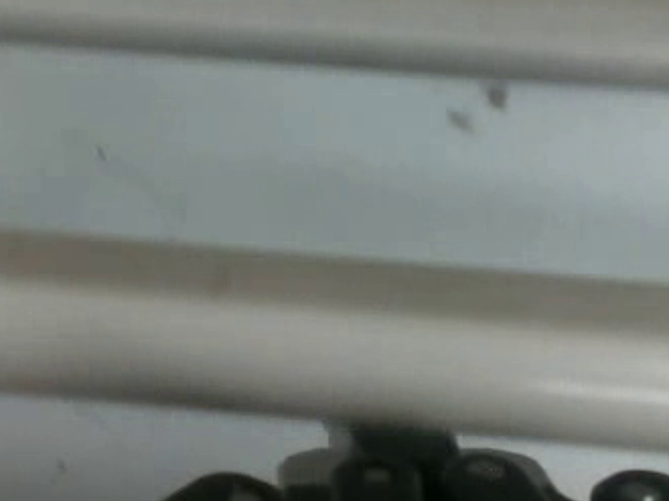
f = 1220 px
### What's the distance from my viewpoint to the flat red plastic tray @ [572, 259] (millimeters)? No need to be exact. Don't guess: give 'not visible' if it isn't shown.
not visible

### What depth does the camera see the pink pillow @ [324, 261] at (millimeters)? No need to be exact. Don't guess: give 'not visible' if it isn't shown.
not visible

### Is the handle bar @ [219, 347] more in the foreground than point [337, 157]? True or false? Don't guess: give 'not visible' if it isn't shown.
true

